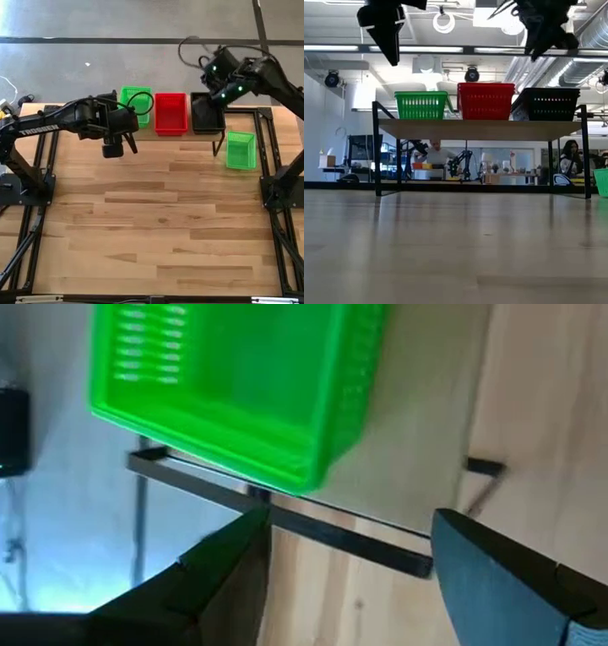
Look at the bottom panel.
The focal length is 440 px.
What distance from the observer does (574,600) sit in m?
0.062

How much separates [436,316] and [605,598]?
0.159 metres

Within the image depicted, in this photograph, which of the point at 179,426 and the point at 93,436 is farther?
the point at 93,436

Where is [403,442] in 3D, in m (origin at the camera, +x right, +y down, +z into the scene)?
(0.049, -0.015, 0.210)

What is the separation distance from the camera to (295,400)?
0.762 feet

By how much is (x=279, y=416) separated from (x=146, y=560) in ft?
6.747

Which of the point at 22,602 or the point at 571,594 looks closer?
the point at 571,594

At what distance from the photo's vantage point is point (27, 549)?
2759 mm

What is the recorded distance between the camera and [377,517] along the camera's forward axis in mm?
222

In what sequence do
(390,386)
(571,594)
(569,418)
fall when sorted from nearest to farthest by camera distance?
(571,594) → (390,386) → (569,418)

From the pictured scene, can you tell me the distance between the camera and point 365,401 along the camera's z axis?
209 millimetres

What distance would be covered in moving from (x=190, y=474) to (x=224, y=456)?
99 mm

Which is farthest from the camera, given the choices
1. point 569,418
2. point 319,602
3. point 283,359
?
point 319,602

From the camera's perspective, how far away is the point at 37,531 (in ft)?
8.735

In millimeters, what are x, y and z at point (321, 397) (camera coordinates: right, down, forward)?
(7, -28, 158)

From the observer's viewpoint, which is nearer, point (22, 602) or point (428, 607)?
point (428, 607)

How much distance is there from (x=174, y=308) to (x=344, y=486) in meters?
0.143

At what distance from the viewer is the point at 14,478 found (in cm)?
273.6

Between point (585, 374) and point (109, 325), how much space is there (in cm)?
29.8

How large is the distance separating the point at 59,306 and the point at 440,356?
2.556 m

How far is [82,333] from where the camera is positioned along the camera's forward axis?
7.038 feet

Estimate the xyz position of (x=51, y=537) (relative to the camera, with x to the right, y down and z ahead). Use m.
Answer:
(-1.459, 0.360, 2.583)

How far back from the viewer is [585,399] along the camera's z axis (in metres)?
0.284
